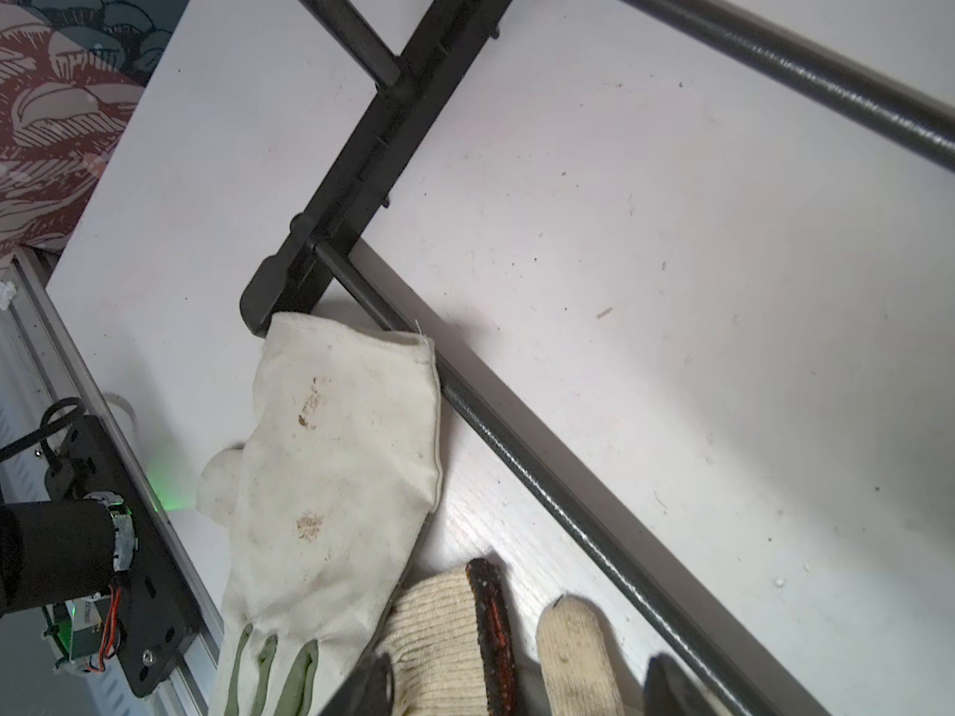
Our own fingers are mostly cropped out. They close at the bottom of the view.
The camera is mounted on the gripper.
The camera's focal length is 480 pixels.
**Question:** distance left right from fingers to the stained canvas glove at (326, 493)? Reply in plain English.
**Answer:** Just about 10.8 cm left.

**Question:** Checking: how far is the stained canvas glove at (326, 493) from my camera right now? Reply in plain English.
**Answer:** About 27.6 cm.

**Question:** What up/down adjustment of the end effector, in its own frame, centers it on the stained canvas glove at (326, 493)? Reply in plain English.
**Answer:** It's 7.9 cm down in the gripper's frame.

